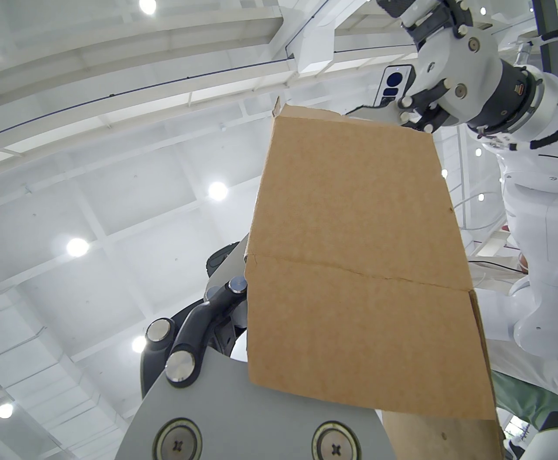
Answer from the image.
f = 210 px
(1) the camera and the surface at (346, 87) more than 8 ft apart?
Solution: yes
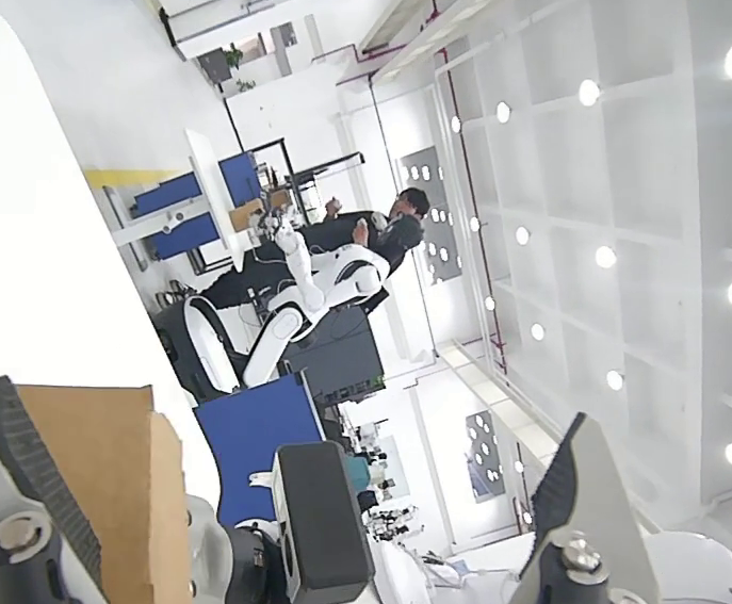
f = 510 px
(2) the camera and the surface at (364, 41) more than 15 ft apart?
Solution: yes
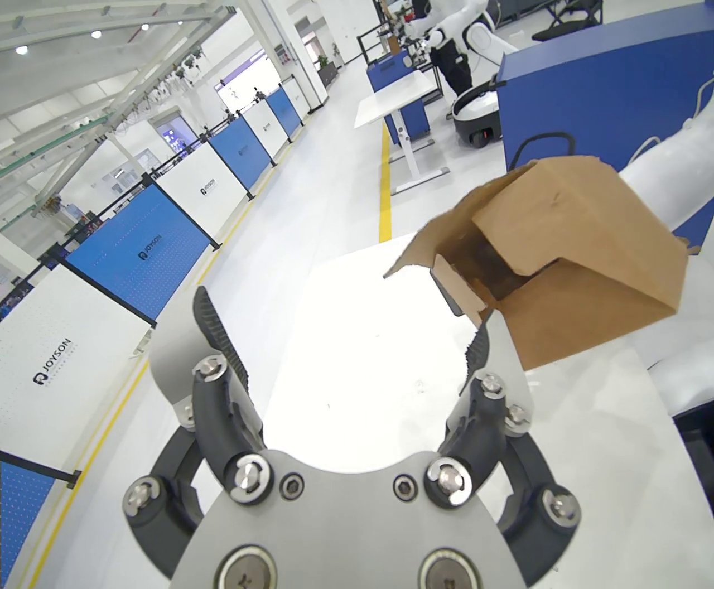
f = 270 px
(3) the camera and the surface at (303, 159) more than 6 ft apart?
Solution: yes
